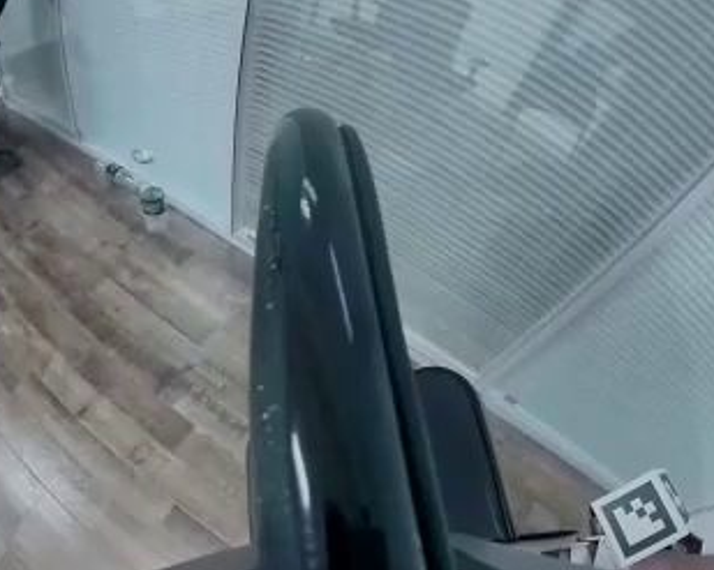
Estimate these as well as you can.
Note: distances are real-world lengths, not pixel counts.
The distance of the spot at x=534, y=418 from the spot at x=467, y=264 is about 65.0cm.
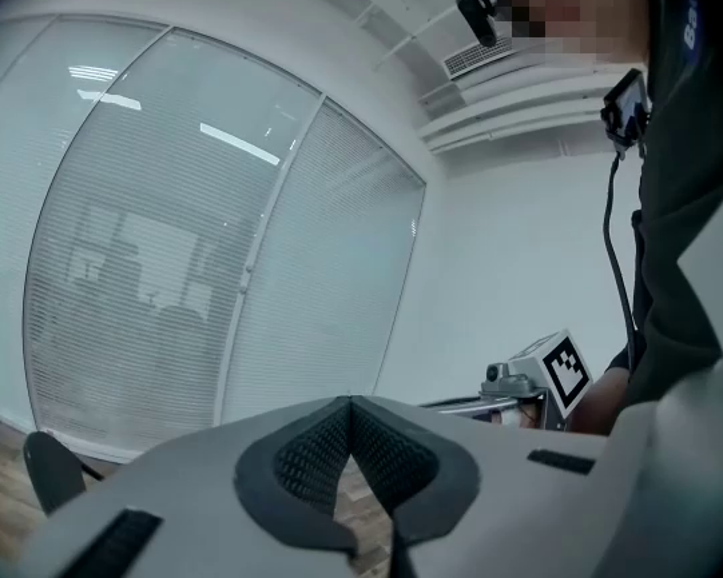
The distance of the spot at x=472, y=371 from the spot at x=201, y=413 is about 170.2cm.
